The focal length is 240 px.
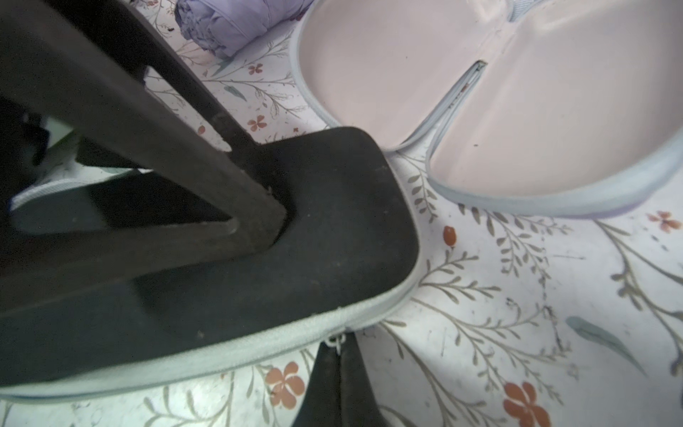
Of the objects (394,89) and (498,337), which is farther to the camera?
(394,89)

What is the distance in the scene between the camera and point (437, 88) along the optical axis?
5.99 inches

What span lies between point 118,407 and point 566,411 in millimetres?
172

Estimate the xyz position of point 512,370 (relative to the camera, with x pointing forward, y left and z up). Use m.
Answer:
(0.090, -0.065, -0.057)

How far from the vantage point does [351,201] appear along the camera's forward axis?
92 mm

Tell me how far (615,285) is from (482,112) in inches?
3.82

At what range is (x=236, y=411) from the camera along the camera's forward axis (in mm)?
94

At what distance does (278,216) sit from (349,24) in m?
0.12

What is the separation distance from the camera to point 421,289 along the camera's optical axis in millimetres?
106

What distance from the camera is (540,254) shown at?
4.21 inches

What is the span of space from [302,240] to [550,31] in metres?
0.20

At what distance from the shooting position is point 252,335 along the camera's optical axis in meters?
0.08

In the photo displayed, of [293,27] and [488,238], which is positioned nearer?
[488,238]

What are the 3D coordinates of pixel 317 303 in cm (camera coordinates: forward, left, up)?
(7.9, 0.7, -2.9)

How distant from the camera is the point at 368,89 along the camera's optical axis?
0.476 ft

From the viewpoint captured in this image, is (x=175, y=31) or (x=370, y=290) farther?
(x=175, y=31)

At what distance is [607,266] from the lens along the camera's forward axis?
3.99 inches

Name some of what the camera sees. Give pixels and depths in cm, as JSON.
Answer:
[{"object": "black sleeve", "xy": [313, 241], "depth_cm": 8.5}, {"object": "table cover", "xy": [518, 296], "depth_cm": 10.1}, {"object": "lilac umbrella", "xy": [237, 25], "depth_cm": 19.2}]
